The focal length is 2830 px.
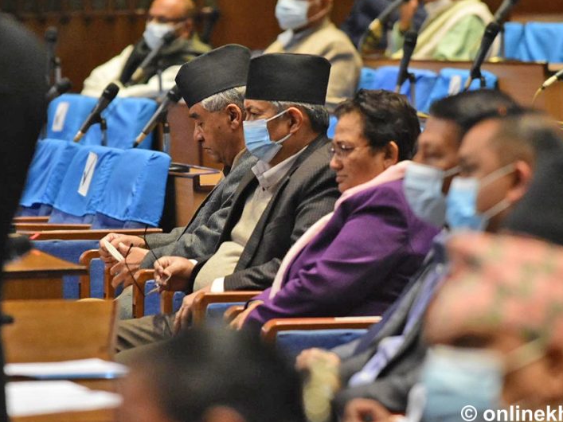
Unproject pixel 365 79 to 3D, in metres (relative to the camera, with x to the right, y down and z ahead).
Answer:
(0.47, -0.73, 15.67)

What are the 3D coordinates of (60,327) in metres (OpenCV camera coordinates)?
(-0.48, 0.25, 6.12)

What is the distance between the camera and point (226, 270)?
28.8 ft

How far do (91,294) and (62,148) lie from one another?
2.58 m

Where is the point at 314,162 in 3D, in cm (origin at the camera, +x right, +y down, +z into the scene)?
(10, -14, 851)

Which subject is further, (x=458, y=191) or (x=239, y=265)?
(x=239, y=265)

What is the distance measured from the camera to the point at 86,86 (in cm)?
1837

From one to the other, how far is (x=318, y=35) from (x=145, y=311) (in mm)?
5328

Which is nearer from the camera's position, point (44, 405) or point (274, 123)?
point (44, 405)

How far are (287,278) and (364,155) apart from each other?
0.44 m

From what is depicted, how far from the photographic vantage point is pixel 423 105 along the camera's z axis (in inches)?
554

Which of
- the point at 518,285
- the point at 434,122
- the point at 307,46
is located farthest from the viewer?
the point at 307,46

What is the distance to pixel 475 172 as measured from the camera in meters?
5.21

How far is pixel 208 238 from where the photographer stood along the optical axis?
9432 mm

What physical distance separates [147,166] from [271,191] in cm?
243

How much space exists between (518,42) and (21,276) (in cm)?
1061

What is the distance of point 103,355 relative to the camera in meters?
5.63

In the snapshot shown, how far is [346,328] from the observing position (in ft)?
23.1

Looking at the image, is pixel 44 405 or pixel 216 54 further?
pixel 216 54

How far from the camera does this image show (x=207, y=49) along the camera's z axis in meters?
16.9

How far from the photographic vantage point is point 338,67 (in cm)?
1471

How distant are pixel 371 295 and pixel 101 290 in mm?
3086

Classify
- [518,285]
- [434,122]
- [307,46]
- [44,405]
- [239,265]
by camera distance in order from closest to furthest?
1. [518,285]
2. [44,405]
3. [434,122]
4. [239,265]
5. [307,46]
